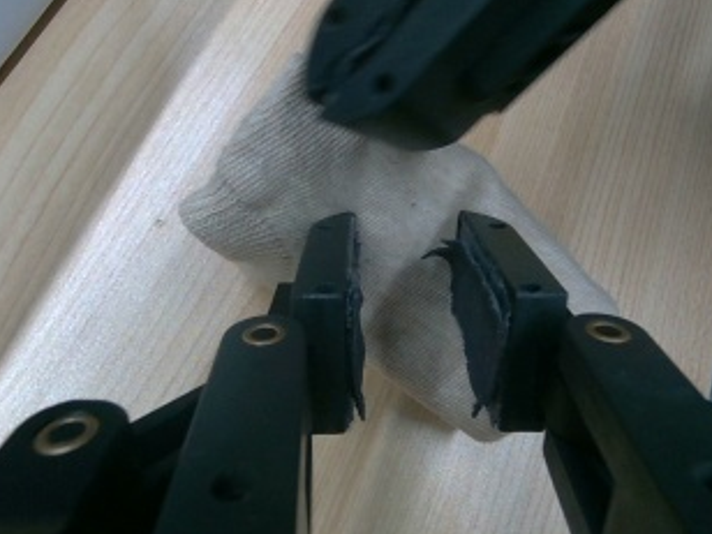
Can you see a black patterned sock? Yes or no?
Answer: No.
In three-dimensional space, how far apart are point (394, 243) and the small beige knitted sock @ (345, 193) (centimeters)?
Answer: 1.3
